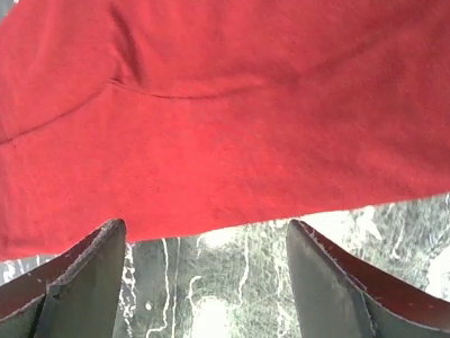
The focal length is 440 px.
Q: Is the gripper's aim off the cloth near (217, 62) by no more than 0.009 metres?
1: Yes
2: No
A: 2: No
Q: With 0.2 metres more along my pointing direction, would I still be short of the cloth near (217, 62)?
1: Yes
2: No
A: 2: No
